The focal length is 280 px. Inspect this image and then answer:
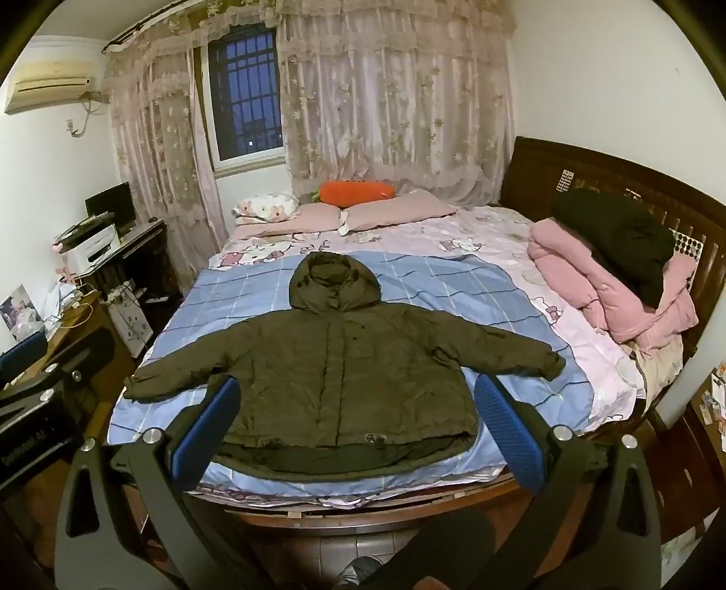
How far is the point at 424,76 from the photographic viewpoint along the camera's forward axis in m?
1.436

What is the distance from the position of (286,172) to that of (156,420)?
1.748 m

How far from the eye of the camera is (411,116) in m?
1.609

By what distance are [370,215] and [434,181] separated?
649mm

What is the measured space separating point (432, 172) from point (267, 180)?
1194 millimetres

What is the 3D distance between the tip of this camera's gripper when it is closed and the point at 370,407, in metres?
0.465

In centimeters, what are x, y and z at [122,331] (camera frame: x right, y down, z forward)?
(-150.7, 22.8, 129.1)

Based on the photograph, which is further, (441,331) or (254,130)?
(254,130)

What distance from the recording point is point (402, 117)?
5.282ft

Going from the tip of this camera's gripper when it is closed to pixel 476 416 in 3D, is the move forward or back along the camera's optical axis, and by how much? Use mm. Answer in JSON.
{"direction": "forward", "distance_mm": 345}

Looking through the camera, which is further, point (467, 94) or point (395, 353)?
point (467, 94)

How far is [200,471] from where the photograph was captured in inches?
3.02

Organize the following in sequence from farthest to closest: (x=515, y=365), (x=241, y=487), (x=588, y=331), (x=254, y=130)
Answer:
(x=254, y=130) → (x=588, y=331) → (x=515, y=365) → (x=241, y=487)

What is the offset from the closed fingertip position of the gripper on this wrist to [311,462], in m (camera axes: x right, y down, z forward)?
(-0.092, 0.280, 0.330)

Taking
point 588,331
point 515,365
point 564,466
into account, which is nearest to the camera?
point 564,466

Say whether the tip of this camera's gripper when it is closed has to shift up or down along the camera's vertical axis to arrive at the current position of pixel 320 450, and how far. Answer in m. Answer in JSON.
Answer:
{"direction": "down", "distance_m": 0.263}

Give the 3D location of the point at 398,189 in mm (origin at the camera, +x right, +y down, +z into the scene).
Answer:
(280, -763, 1898)

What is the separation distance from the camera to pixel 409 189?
189.8 cm

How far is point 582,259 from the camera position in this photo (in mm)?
748

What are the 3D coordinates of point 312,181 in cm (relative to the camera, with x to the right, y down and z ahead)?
(-32.1, -78.9, 181.0)

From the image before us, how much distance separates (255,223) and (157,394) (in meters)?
1.254

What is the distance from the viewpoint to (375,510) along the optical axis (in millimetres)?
566

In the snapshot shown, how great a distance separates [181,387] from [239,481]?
315 mm

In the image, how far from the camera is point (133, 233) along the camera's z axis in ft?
5.146

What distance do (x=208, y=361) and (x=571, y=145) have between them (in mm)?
2069

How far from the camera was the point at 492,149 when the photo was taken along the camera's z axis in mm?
1725
